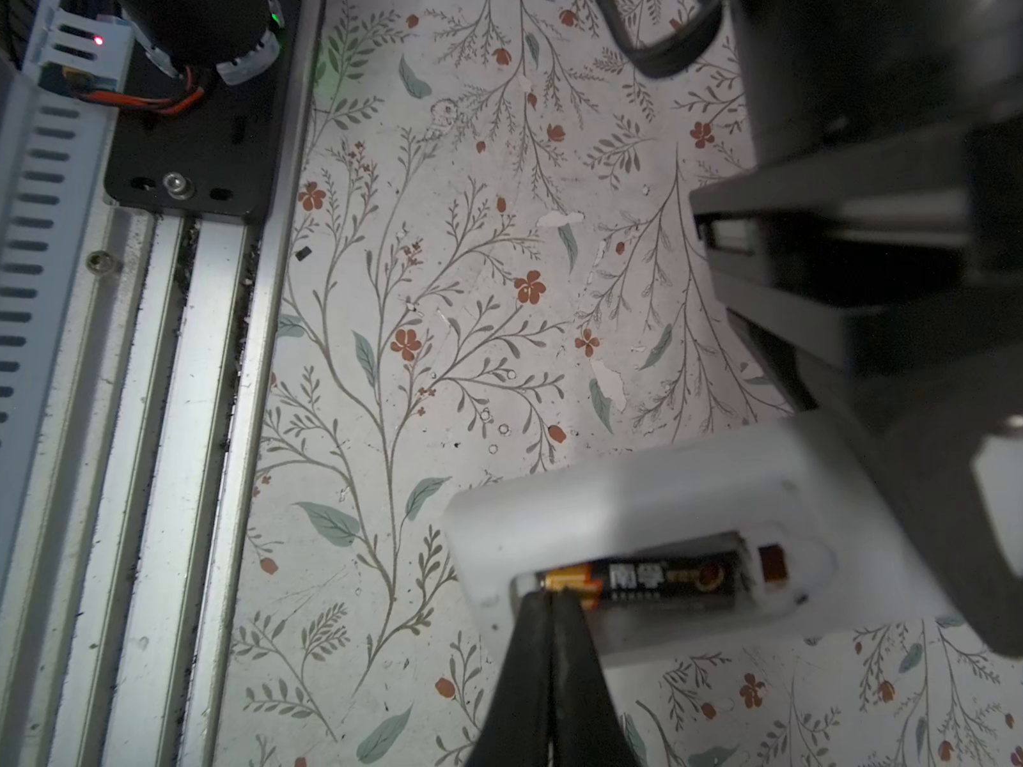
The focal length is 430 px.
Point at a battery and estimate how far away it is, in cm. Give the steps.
Location: (623, 581)
Opposite edges: (546, 589), (738, 578)
Size in the image = √((738 − 546)² + (589 − 578)²) = 192 px
Physical size ≈ 4.4 cm
Depth = focal length × physical size ÷ size in the image = 430 × 4.4 ÷ 192 = 9.9 cm
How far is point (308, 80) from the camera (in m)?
0.246
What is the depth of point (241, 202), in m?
0.220
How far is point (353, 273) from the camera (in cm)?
23.6
